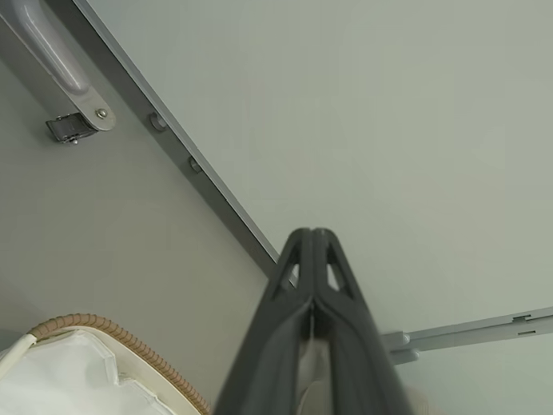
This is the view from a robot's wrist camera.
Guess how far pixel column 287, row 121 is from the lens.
around 0.624m
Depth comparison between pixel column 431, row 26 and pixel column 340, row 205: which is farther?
pixel column 340, row 205
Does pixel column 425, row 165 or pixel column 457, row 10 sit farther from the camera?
pixel column 425, row 165
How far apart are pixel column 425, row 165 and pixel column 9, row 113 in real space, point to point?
around 0.601m
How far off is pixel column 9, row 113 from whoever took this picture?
around 0.526m
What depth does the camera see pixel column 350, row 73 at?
around 0.556m
